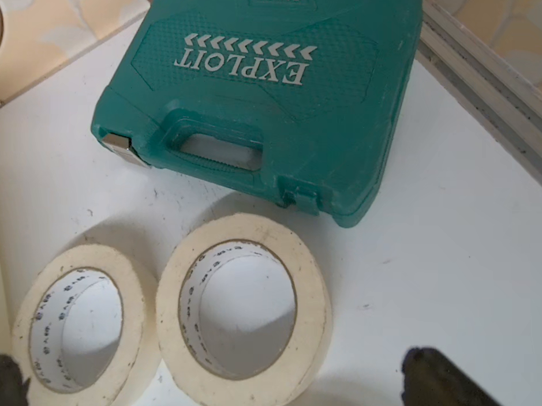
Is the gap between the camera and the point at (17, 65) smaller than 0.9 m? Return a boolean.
true
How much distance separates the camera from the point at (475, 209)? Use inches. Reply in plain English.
Along the camera's viewing axis, the point at (475, 209) is 11.5 in out.
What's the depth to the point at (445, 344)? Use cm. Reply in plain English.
The camera is separated from the point at (445, 344) by 26.9 cm.
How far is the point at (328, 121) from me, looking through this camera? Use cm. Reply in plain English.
The estimated depth of the point at (328, 121) from the camera is 27.4 cm.
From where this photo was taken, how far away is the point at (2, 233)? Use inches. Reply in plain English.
The estimated depth of the point at (2, 233) from the camera is 14.0 in.
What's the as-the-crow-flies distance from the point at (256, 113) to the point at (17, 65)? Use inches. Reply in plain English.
The real-world distance between the point at (256, 113) and the point at (17, 65) is approximately 12.9 in.
